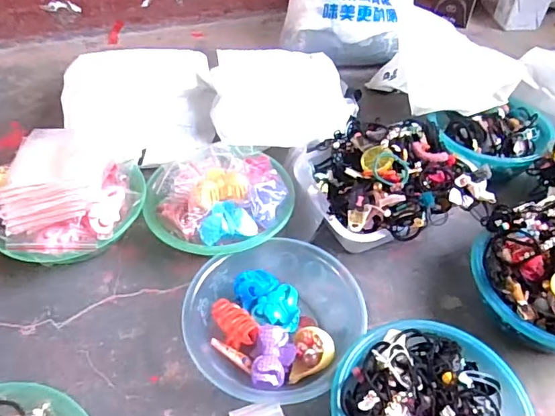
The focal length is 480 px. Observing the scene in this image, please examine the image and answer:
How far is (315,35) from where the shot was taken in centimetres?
115.0

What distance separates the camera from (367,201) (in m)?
0.73

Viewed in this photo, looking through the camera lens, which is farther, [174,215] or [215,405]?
[174,215]

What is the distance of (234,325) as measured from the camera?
0.65 meters

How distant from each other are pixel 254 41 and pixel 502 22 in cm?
71.1

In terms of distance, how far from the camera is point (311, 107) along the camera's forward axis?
3.214 ft

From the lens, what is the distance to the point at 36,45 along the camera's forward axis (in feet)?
4.00

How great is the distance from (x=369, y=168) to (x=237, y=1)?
31.68 inches

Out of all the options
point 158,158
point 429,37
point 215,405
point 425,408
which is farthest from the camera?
point 429,37

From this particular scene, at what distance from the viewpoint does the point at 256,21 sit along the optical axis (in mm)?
1366

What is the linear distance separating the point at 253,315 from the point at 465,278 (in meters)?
0.34

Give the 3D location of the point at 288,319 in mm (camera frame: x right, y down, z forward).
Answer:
(15, 156, 678)

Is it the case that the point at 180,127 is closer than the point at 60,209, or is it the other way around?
the point at 60,209

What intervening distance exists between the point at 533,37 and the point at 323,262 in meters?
1.04

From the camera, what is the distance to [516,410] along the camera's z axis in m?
0.56

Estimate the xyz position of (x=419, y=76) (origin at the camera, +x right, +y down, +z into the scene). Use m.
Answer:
(0.295, -0.272, 0.999)

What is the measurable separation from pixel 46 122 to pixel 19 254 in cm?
38.6

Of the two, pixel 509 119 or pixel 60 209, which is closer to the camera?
pixel 60 209

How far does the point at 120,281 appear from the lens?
74.7 centimetres

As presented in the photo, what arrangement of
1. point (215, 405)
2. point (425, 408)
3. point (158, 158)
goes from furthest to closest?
point (158, 158) → point (215, 405) → point (425, 408)

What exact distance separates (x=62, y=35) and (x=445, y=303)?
1.10 metres

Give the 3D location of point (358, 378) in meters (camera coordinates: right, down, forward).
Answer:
(0.098, 0.205, 0.579)

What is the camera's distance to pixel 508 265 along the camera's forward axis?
67.7 centimetres
